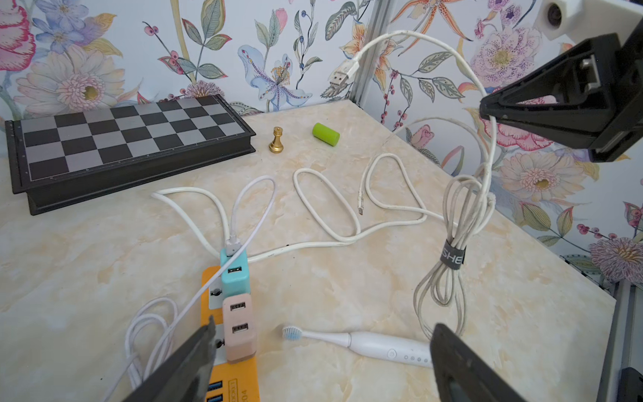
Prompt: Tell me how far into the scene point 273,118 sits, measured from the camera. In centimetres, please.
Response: 59.6

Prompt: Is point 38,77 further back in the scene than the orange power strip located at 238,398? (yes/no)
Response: Yes

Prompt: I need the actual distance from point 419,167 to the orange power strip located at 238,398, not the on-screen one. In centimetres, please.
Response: 53.0

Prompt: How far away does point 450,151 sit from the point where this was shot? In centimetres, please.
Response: 65.2

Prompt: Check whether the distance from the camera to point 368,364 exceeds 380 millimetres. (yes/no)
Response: No

